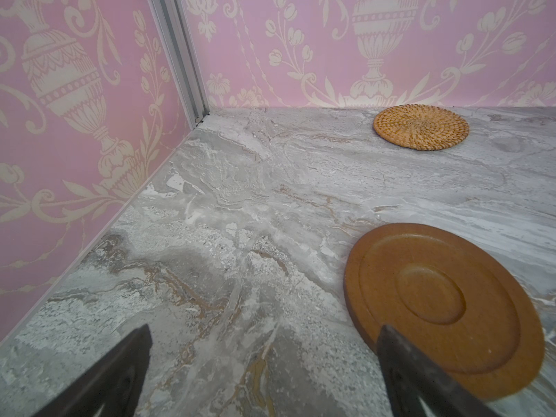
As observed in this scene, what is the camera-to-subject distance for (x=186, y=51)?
40.0 cm

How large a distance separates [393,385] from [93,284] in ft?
0.749

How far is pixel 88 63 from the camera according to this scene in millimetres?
265

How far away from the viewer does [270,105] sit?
1.476ft

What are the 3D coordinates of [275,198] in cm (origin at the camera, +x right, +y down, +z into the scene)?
(-0.4, -1.0, 25.1)

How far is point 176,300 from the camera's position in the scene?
181 mm

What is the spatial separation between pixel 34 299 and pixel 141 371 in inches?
10.24

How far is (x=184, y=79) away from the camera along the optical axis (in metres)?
0.421

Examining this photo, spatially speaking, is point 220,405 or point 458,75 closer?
point 220,405

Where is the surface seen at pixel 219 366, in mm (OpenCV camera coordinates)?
(-38, 95, 149)

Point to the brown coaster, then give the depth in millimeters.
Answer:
(438, 300), 167 millimeters

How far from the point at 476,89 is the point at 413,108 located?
0.111 metres

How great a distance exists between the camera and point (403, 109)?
34.6 cm

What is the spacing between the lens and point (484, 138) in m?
0.294

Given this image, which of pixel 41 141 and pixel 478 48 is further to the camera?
pixel 478 48

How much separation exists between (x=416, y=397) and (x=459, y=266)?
13.3 cm

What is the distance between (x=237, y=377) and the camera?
0.145 m

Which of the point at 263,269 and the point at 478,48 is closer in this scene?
the point at 263,269
